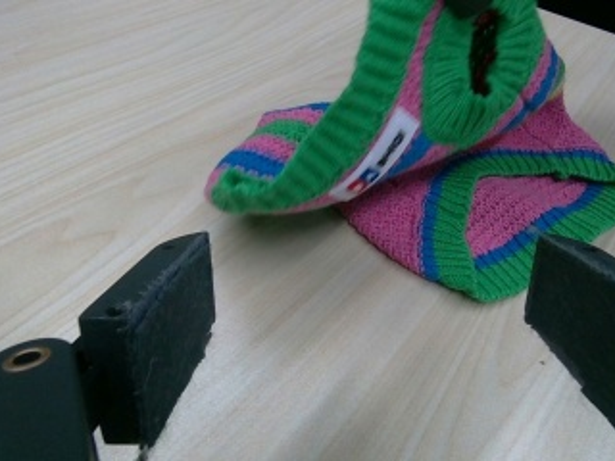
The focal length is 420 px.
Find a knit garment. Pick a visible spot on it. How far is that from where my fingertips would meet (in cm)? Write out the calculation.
Where the fingertips would meet: at (370, 258), depth ~ 11.4 cm
Knit garment: at (454, 73), depth ~ 15.9 cm
Ahead = object depth - fingertip depth = 15.9 - 11.4 = 4.5 cm
Right of the fingertips ~ 3.6 cm
Down from the fingertips ~ -6.7 cm
Total distance = sqrt(ahead**2 + right**2 + down**2) = sqrt(4.5**2 + 3.6**2 + (-6.7)**2) = 8.8 cm
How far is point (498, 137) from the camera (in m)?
0.237
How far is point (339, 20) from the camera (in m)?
0.360
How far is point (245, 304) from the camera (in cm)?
17.3
